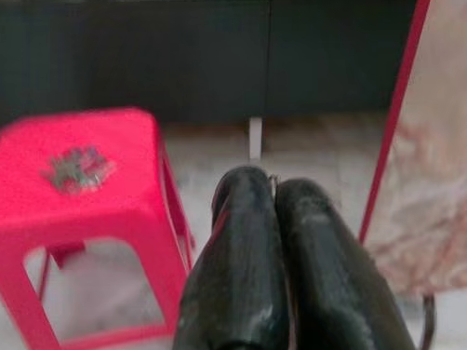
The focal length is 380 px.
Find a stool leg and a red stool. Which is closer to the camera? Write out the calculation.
Stool leg: at (9, 278), depth ≈ 57.2 cm
Red stool: at (18, 213), depth ≈ 51.7 cm
Compare the depths: 51.7 < 57.2
Closer to the camera: red stool
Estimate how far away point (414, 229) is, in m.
0.537
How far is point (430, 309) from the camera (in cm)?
75.1
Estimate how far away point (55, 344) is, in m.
0.702
